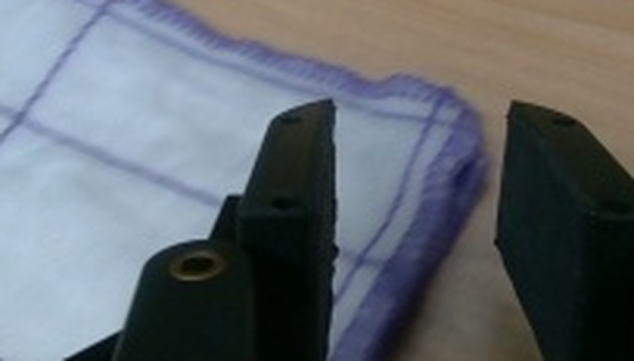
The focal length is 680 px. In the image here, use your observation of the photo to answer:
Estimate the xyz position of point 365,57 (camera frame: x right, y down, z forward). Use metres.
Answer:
(0.012, -0.030, 0.163)

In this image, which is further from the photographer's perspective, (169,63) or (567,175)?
(169,63)

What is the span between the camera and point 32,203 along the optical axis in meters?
0.147

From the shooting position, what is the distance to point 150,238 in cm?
13.9

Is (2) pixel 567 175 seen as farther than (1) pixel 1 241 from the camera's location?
No

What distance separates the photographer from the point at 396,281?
5.19 inches

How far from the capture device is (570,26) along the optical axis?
157 millimetres

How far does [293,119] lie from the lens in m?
0.099

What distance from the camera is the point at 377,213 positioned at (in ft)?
0.460

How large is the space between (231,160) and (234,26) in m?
0.045

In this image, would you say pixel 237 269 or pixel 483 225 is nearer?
pixel 237 269

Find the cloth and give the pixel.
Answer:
[10, 178]

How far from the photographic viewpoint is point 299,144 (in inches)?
3.55

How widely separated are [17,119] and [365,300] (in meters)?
0.088

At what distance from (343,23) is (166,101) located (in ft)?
0.159

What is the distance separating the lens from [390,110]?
15.2 centimetres

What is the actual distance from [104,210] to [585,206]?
103mm

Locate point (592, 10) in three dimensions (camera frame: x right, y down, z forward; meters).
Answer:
(0.067, -0.041, 0.158)
